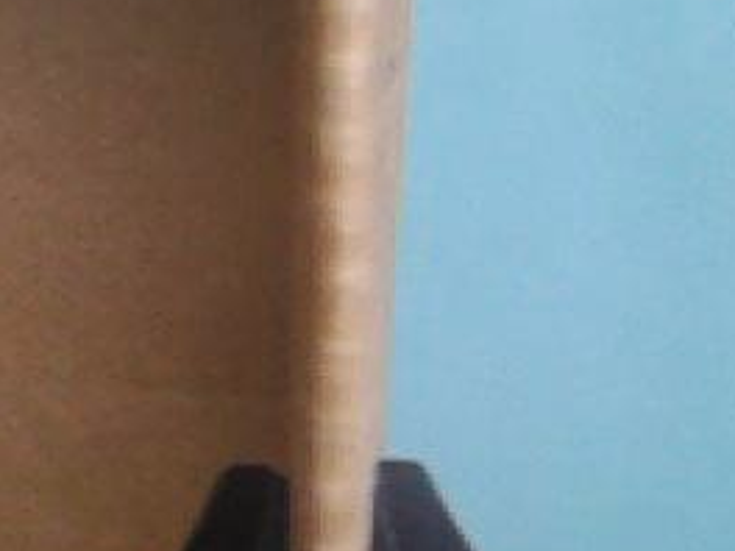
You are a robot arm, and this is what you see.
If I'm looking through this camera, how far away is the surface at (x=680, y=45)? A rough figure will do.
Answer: roughly 41 centimetres
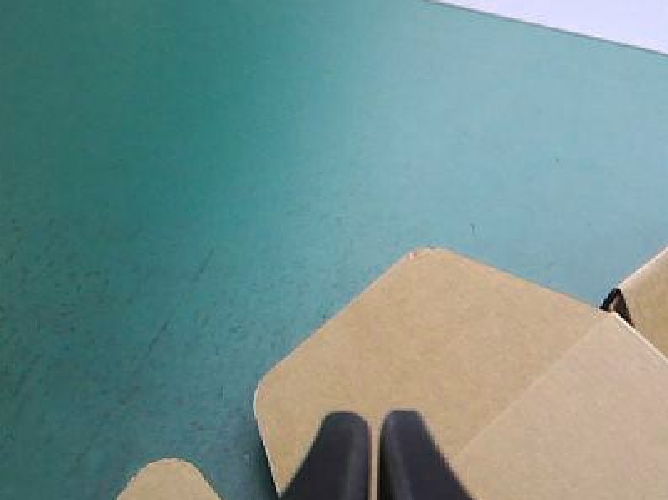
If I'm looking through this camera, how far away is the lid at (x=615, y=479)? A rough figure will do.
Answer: roughly 34 centimetres
